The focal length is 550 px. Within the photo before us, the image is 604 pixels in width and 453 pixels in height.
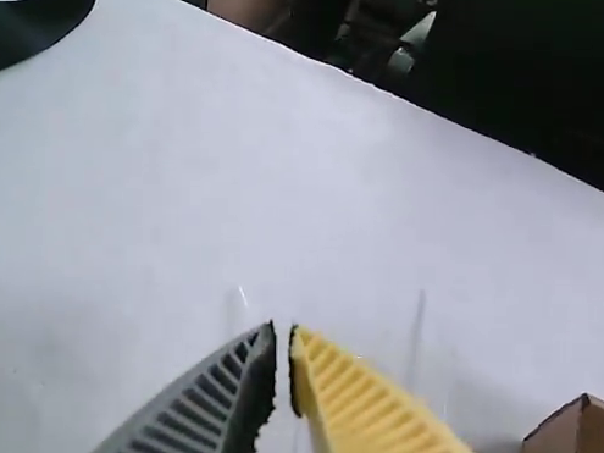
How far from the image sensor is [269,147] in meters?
0.371

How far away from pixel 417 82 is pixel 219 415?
2.149 feet

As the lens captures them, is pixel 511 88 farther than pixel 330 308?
Yes

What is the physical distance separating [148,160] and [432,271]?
18.5 cm

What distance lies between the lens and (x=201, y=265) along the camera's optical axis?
0.967 ft

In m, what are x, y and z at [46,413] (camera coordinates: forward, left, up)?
(0.227, 0.103, -0.076)

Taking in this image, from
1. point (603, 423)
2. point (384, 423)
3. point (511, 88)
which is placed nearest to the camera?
point (384, 423)

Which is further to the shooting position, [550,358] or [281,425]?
[550,358]

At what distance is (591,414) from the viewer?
22.9cm

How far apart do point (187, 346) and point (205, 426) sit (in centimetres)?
17.3

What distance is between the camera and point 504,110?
63.7 centimetres

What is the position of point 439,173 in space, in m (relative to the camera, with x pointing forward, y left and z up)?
(0.397, -0.100, 0.038)

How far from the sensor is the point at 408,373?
281 mm

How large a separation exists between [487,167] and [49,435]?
333 millimetres

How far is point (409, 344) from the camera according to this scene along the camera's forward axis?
29.2 cm

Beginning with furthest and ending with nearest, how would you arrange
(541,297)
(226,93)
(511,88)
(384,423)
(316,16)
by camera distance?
1. (316,16)
2. (511,88)
3. (226,93)
4. (541,297)
5. (384,423)

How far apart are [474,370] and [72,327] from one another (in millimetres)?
202

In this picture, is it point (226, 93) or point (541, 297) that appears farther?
point (226, 93)

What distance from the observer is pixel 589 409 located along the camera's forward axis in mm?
228

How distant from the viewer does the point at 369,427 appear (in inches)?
3.83

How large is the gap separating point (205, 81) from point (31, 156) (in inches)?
5.37

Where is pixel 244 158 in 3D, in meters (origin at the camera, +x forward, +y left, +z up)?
(0.358, 0.037, 0.044)

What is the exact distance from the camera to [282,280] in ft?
0.986
